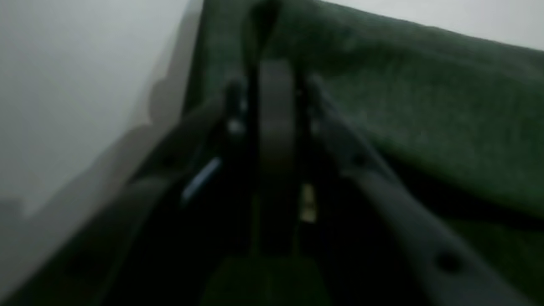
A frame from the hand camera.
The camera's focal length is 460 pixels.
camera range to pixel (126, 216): 72 millimeters.
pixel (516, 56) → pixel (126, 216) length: 178 millimeters.
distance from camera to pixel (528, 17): 194 millimeters.
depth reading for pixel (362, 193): 79 millimeters.
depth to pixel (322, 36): 148 millimeters.
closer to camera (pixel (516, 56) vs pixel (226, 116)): Pixel (226, 116).
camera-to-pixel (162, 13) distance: 180 millimeters.
